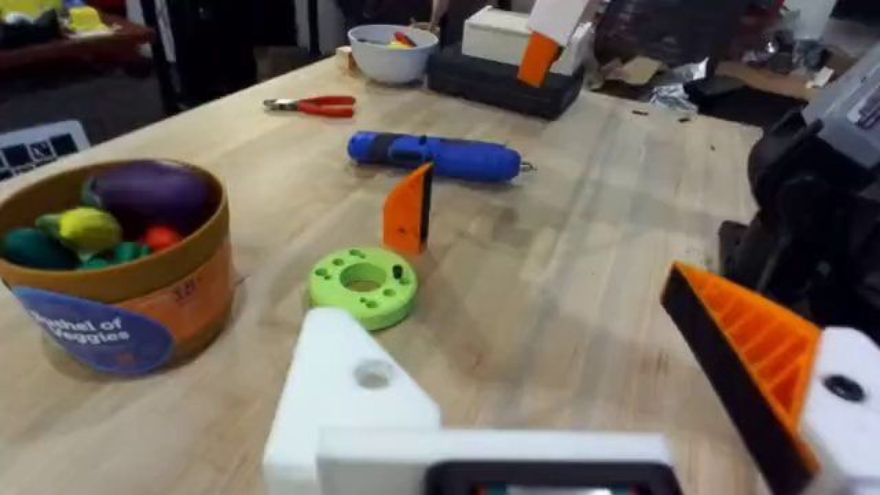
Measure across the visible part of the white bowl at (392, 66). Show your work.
Actual span: about 12.3 cm
Edge pixels: (354, 54), (429, 54)
Span in the image = 429 - 354 = 75 px
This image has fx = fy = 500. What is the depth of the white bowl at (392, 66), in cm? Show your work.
Depth = focal length * actual span / span in the image = 500 * 12.3 / 75 = 82.0 cm
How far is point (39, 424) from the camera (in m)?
0.30
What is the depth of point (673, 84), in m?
1.50
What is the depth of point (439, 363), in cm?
36.7
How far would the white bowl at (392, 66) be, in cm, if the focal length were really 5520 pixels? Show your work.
Depth = focal length * actual span / span in the image = 5520 * 12.3 / 75 = 905.3 cm
